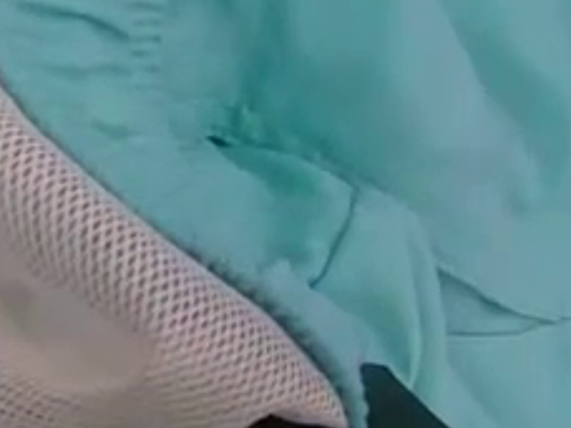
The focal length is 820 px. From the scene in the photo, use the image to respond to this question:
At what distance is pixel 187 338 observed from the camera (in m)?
0.090

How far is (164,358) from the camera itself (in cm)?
8.9

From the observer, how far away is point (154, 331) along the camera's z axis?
0.090 meters

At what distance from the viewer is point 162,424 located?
9.2cm

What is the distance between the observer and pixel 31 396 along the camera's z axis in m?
0.097

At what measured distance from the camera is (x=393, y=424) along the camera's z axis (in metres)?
0.085

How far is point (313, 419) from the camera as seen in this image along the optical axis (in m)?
0.085

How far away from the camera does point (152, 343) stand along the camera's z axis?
90 mm
